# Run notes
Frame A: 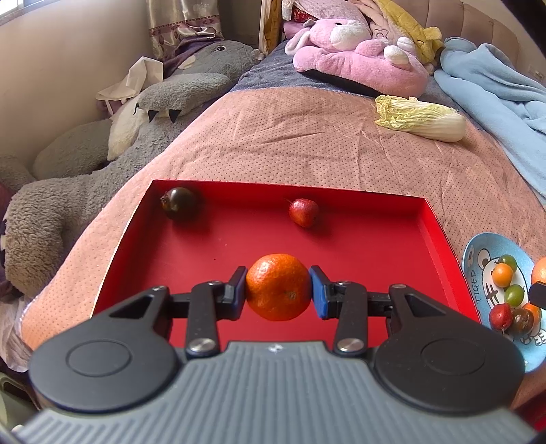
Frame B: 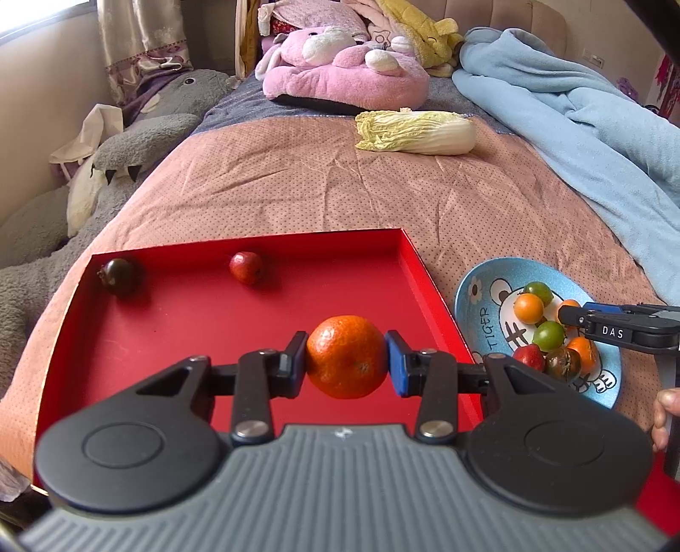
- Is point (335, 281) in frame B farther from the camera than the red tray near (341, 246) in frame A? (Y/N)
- Y.
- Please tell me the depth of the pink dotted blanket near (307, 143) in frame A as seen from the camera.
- 39.1 cm.
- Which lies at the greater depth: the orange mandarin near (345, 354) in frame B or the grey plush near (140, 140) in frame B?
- The grey plush.
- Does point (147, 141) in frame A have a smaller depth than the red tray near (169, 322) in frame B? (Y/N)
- N.
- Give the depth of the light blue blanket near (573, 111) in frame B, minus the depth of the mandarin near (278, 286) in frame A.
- 44.4 cm.
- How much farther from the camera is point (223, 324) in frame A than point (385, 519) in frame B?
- 15.6 cm.
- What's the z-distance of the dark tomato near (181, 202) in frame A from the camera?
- 24.7 cm.
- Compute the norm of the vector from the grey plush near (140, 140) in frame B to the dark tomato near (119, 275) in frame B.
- 64.7 cm.
